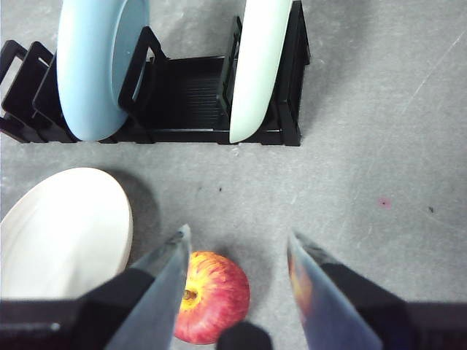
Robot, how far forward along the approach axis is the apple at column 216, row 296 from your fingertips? Approx. 0.078 m.
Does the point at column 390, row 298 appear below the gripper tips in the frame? Yes.
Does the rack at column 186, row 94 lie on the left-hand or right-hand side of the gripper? Left.
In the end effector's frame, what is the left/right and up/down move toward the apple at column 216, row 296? The alignment correction needed for the apple at column 216, row 296 in the tool frame is 0.017 m to the left and 0.099 m down.
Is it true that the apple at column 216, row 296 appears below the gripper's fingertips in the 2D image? Yes.
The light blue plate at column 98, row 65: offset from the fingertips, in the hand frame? Move the gripper 0.117 m to the left, 0.057 m up and 0.174 m forward.
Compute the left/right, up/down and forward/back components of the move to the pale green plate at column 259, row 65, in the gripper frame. Measured from the fingertips in the gripper frame, the pale green plate at column 259, row 65 lies 0.014 m to the right, 0.061 m up and 0.113 m forward.
